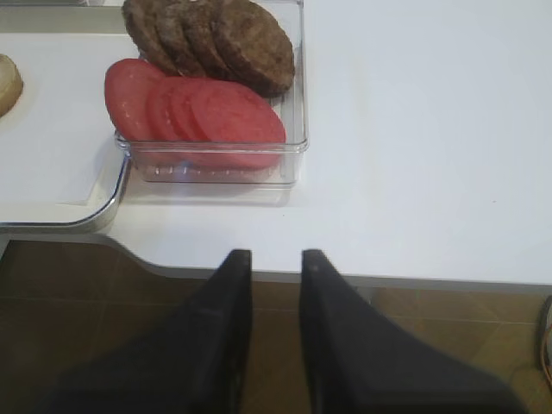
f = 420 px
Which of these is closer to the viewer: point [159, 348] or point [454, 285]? point [159, 348]
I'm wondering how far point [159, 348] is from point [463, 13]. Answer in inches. 19.9
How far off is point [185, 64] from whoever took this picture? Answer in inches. 13.3
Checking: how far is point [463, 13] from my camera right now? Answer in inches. 18.3
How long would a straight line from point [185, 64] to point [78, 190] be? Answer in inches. 5.0
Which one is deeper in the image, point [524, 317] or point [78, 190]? point [524, 317]
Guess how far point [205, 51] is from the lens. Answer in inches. 13.2
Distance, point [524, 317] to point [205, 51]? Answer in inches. 43.0
